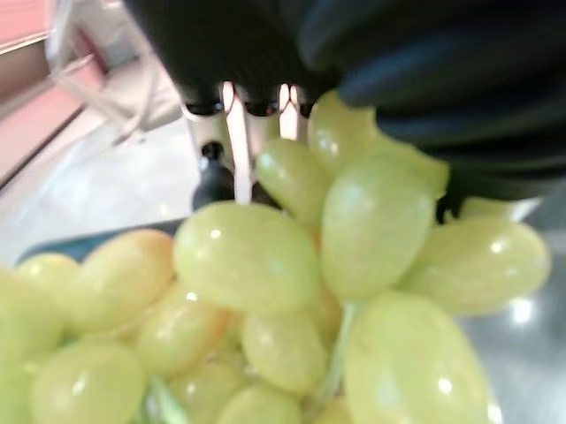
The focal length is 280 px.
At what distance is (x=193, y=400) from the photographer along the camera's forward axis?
7.5 cm

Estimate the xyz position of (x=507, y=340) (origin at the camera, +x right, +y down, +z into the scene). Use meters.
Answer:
(0.106, 0.054, 0.134)

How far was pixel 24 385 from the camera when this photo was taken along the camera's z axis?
2.71 inches

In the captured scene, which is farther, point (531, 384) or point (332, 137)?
point (531, 384)

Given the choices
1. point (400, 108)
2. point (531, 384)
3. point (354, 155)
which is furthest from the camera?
point (531, 384)

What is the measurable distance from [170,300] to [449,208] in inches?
3.30

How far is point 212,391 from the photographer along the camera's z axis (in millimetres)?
76

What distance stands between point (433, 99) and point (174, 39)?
2.32 inches

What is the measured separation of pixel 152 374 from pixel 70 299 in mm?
31

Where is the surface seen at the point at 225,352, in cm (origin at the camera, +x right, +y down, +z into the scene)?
(-2.0, 3.7, 8.5)

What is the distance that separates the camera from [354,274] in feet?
0.219

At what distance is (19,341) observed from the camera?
0.068m

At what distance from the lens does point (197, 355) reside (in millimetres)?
81

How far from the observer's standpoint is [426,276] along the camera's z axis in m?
0.068

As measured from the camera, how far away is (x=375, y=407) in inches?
2.35

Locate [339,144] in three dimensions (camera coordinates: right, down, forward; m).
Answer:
(0.014, -0.024, 0.077)

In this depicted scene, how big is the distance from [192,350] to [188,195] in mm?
204

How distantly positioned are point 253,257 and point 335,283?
0.073ft

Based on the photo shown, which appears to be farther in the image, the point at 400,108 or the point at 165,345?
the point at 165,345

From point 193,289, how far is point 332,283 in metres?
0.037

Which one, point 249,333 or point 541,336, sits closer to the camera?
point 249,333

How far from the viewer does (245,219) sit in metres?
0.073

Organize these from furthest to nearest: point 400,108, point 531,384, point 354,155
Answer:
point 531,384 > point 354,155 > point 400,108
